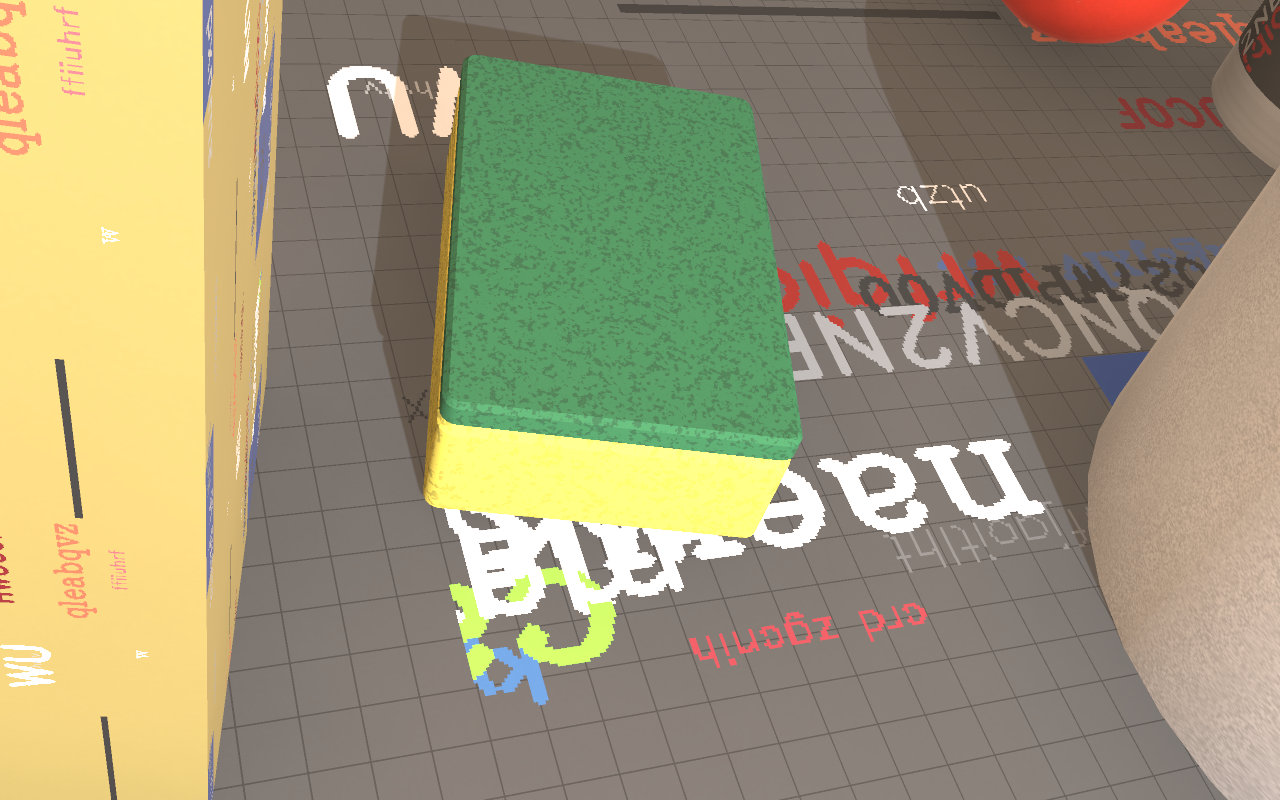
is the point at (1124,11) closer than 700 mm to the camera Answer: yes
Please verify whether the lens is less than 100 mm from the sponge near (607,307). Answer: no
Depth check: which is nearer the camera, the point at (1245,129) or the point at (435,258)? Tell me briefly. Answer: I'd say the point at (435,258).
